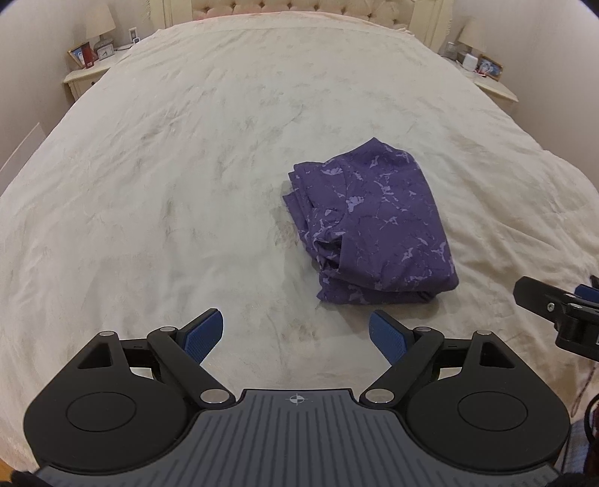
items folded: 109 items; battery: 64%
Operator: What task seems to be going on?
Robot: The gripper seems to be folding or handling a piece of cloth.
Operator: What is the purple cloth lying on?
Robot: A bed with a cream cover
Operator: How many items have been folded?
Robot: 109 items
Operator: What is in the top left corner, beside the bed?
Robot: It is a small bedside table with a lamp and a picture frame on it.
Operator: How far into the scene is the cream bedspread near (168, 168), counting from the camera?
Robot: About 44.4 centimetres from the camera.
